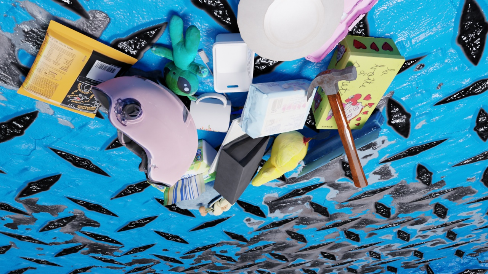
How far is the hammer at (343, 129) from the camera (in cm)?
76.4
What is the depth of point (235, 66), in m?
0.685
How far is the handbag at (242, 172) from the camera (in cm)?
92.4
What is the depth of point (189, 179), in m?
0.911
